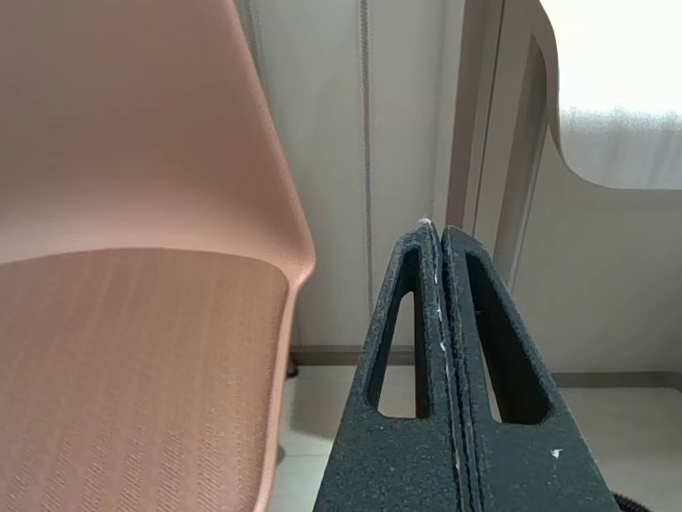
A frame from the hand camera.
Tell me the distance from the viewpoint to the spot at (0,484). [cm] 48.2
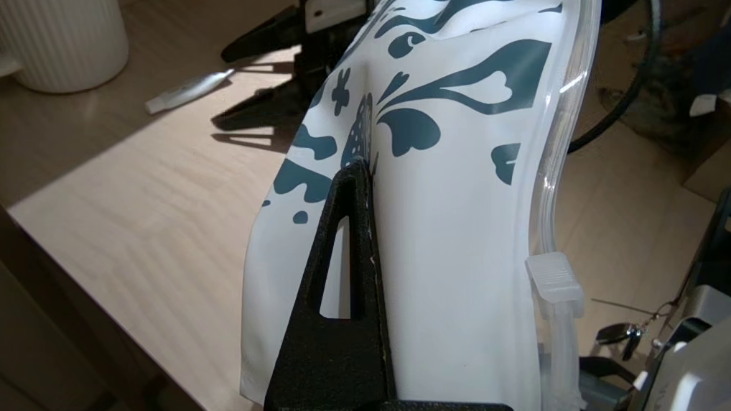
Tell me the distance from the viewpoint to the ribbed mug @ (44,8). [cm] 28.9
